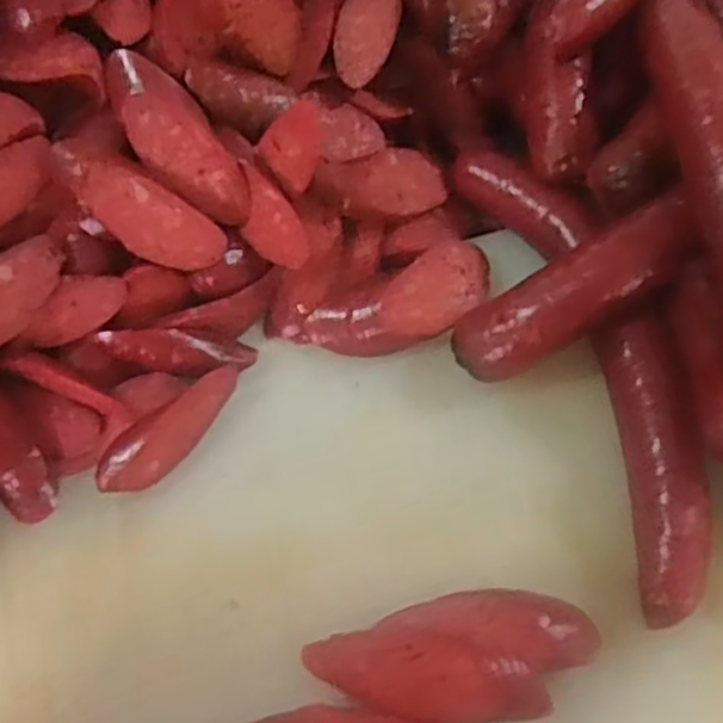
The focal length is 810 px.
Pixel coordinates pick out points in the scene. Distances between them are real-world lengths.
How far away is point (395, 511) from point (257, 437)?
77mm

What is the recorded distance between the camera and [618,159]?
1.351 ft

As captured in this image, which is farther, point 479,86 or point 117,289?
point 479,86

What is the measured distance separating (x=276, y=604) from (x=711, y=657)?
20.1 cm

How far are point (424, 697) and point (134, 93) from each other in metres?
0.301

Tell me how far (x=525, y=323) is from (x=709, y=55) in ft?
0.506

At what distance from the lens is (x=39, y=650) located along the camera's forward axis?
1.219ft

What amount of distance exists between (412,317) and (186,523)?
0.150 m

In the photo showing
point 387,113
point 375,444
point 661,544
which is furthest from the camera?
point 387,113

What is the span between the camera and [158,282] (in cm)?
39.8

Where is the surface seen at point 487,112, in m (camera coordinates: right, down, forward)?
(0.080, -0.158, 0.510)

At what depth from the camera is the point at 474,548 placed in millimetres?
397

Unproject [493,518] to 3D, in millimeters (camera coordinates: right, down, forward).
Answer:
(65, 77, 401)

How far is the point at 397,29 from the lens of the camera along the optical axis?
458 mm

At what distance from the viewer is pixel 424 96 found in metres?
0.484

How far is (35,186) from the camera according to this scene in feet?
1.293

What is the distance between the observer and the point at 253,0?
0.391m

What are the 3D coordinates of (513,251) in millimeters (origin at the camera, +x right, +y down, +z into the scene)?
(89, -65, 473)

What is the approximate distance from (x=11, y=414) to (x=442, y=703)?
0.237 m

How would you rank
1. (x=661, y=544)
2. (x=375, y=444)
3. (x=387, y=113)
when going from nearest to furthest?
1. (x=661, y=544)
2. (x=375, y=444)
3. (x=387, y=113)

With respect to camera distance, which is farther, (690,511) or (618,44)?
(618,44)

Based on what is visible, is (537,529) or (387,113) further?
(387,113)

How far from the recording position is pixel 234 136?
40.6 centimetres
